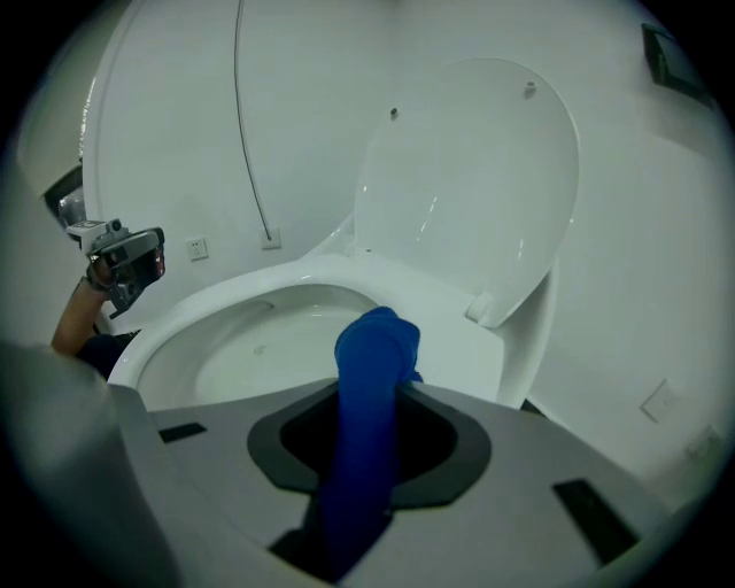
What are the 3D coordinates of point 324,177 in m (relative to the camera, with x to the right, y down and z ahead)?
(-0.213, -0.549, 0.705)

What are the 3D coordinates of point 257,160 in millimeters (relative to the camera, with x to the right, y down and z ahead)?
(-466, -561, 537)

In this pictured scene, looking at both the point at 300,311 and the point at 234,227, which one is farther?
the point at 234,227

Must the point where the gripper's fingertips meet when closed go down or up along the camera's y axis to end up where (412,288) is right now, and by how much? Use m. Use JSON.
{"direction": "up", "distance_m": 0.061}

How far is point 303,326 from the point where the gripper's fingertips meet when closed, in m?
0.248

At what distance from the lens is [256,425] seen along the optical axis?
4.5 cm

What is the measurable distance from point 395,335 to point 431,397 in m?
0.038

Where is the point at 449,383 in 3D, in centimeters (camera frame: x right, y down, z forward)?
(6.1, 6.8, 11.9)

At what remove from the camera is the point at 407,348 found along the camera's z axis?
0.095m

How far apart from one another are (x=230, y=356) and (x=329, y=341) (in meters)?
0.177

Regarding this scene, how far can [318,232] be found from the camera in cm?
81.9

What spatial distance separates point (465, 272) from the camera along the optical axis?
211 millimetres

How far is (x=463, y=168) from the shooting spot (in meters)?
0.195

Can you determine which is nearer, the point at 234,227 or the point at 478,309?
the point at 478,309

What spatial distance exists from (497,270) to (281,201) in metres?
0.832

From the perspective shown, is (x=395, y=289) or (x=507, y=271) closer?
(x=507, y=271)

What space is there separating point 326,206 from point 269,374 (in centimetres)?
77.7

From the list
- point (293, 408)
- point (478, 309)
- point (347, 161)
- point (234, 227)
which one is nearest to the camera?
point (293, 408)

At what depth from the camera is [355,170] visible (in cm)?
75.0

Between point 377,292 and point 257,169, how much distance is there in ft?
2.551

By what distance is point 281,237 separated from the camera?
743mm

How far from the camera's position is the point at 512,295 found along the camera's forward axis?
0.513 feet

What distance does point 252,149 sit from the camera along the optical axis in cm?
50.3

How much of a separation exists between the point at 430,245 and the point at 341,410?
0.811ft

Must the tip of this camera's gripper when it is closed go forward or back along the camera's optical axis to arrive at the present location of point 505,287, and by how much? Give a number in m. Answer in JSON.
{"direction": "forward", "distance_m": 0.058}

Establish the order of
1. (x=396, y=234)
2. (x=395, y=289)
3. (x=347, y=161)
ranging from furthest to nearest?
1. (x=347, y=161)
2. (x=396, y=234)
3. (x=395, y=289)

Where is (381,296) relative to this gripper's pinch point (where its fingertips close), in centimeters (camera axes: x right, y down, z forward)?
(2.3, -5.0, 12.5)
